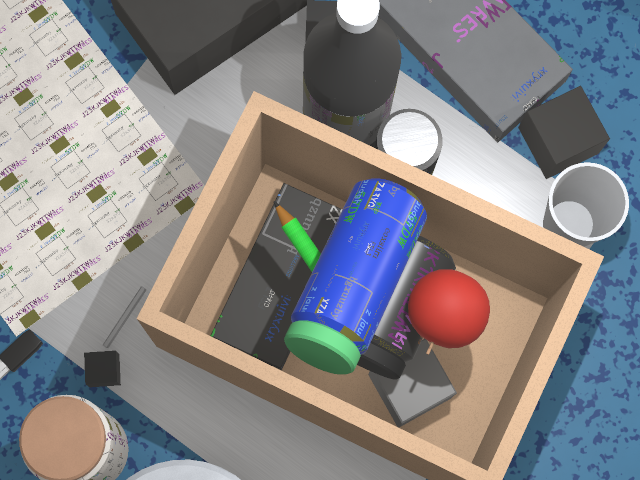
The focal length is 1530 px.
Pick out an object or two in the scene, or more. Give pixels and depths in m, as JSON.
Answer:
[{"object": "jar", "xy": [72, 441], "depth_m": 1.160}, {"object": "block", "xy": [102, 368], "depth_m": 1.296}]

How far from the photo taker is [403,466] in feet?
4.27

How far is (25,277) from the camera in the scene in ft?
4.39

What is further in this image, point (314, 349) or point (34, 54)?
point (34, 54)

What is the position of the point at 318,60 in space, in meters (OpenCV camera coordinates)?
(-0.001, -0.136, 1.163)

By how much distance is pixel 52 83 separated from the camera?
1.37m

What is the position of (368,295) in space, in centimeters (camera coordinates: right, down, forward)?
(3.6, 4.1, 114.5)

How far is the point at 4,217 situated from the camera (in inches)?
53.05

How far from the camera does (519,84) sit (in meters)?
1.34

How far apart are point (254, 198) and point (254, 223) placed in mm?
23

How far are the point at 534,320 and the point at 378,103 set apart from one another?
262 millimetres

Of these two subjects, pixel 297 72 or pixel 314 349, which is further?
pixel 297 72

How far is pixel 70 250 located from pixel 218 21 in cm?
23.9

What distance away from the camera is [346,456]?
51.64 inches

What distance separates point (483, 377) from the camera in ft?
4.34

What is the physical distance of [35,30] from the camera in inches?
54.38

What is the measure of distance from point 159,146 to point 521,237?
1.171 feet
